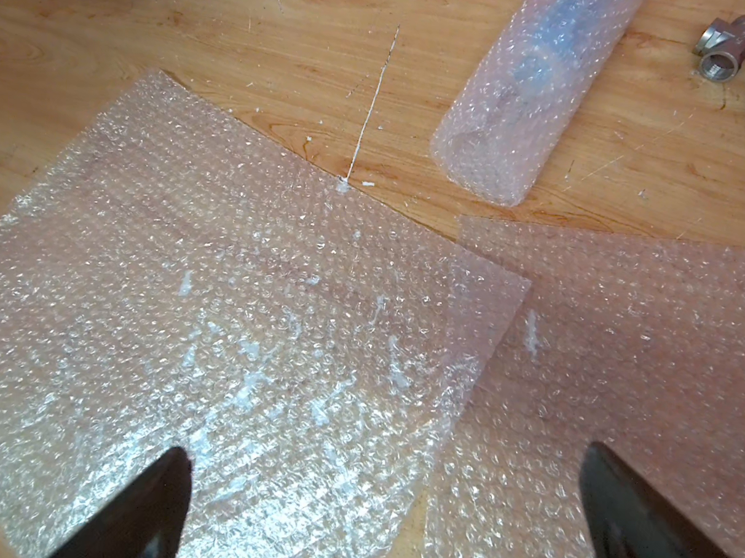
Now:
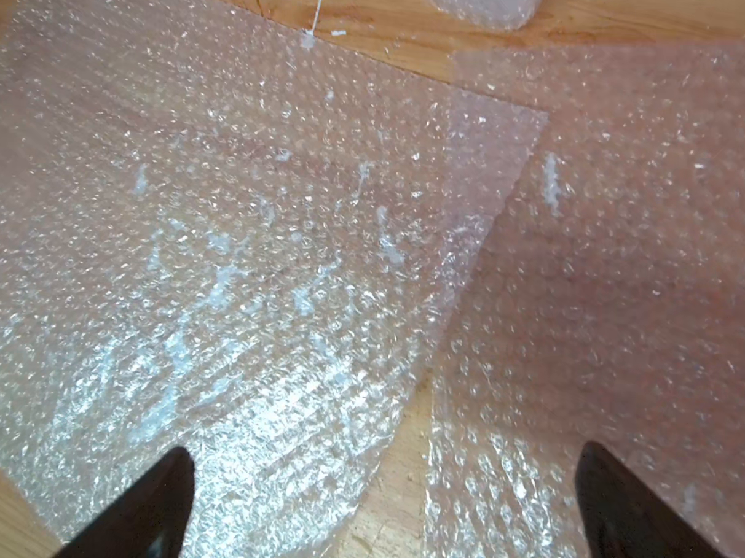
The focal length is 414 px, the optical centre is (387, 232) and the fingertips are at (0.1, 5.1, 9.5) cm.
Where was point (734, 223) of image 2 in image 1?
[671, 388]
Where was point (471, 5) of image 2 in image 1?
[475, 182]
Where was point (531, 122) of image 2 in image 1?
[518, 286]
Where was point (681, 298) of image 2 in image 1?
[630, 446]
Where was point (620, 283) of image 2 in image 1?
[583, 428]
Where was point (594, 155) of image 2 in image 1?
[565, 316]
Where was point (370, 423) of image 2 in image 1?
[370, 533]
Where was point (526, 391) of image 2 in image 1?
[505, 516]
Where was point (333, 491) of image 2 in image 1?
out of view
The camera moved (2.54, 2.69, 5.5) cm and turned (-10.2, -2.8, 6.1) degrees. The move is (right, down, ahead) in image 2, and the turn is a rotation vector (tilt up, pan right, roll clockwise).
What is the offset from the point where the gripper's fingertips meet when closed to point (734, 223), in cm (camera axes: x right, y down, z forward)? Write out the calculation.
In image 1: (671, 388)
Lens distortion: small, but non-square pixels can throw off triangulation
Estimated depth ≈ 18.9 cm
Right of the camera = (x - centre x) * depth / focal length = (734 - 387) * 18.9 / 414 = 15.8 cm
Down from the camera = (y - centre y) * depth / focal length = (223 - 232) * 18.9 / 414 = -0.4 cm
From the fingertips = (right, down, depth) - fingertips = (15.8, -0.4, 18.9) - (0.1, 5.1, 9.5) = (15.7, -5.5, 9.4) cm
If I closed now, would that point be between the fingertips? no
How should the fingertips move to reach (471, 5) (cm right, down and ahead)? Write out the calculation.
In image 1: (475, 182)
Lens distortion: small, but non-square pixels can throw off triangulation
Estimated depth ≈ 23.6 cm
Right of the camera ≈ 4.8 cm
Down from the camera ≈ -12.1 cm
From the fingertips = (right, down, depth) - fingertips = (4.8, -12.1, 23.6) - (0.1, 5.1, 9.5) = (4.7, -17.2, 14.1) cm
If I closed now, would that point be between the fingertips? no
